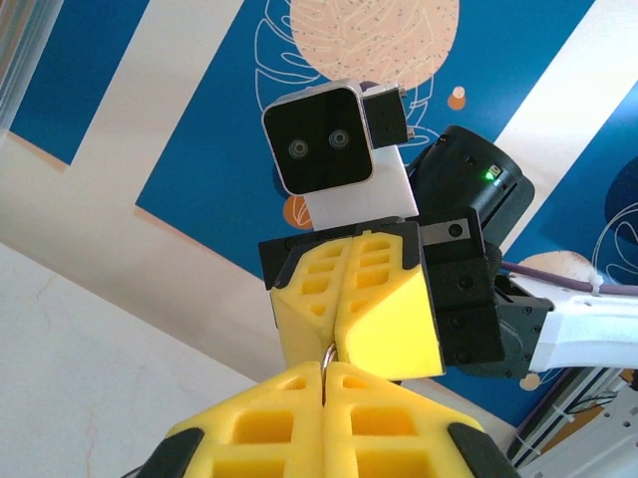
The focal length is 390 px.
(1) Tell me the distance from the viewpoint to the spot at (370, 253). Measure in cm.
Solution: 13.7 cm from the camera.
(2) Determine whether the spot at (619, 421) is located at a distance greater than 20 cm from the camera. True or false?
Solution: true
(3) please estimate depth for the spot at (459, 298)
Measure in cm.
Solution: The depth is 16.8 cm.
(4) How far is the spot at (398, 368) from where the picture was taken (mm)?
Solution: Close to 108 mm.
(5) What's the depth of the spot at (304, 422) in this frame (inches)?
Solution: Close to 2.6 in.
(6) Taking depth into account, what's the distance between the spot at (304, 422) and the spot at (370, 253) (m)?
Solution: Approximately 0.078 m.
